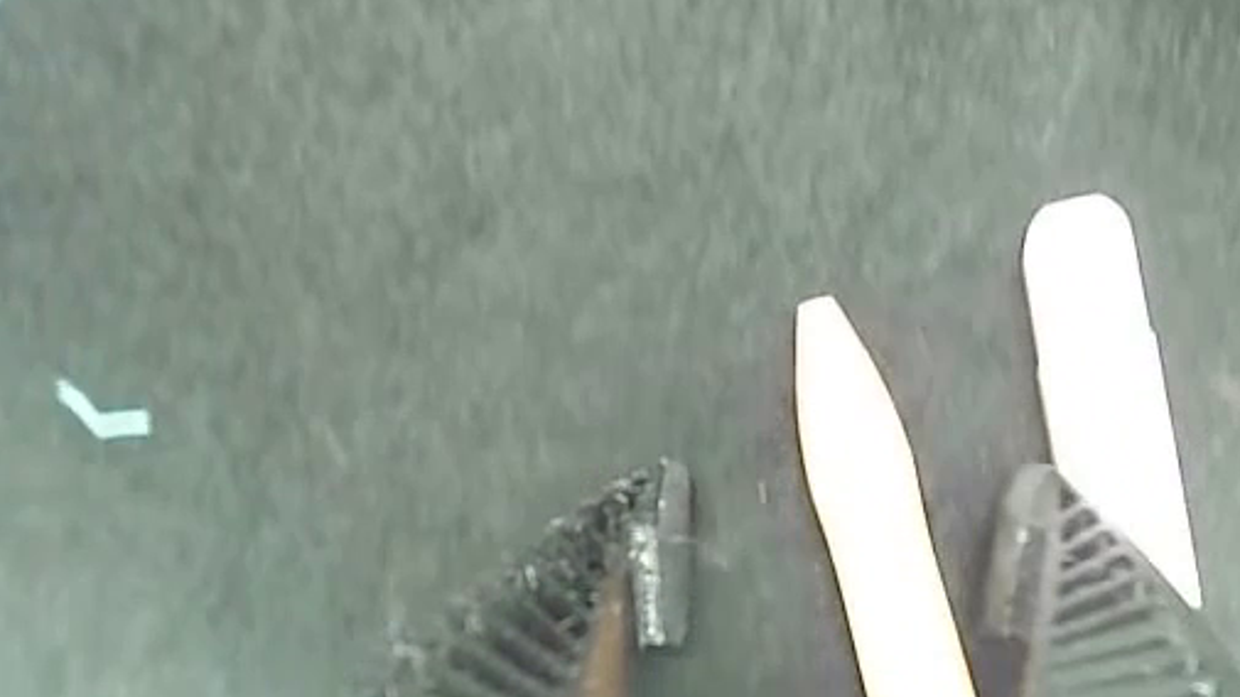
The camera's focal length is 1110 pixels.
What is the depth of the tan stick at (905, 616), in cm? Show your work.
Real size ≈ 1.0 cm
Endpoints: (851, 631), (948, 605)
Apparent size = √((948 - 851)² + (631 - 605)²) = 100 px
Depth = focal length × real size / apparent size = 1110 × 1.0 / 100 = 11.1 cm
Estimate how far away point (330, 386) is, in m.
0.111
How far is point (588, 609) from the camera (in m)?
0.100
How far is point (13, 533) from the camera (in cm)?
10.9
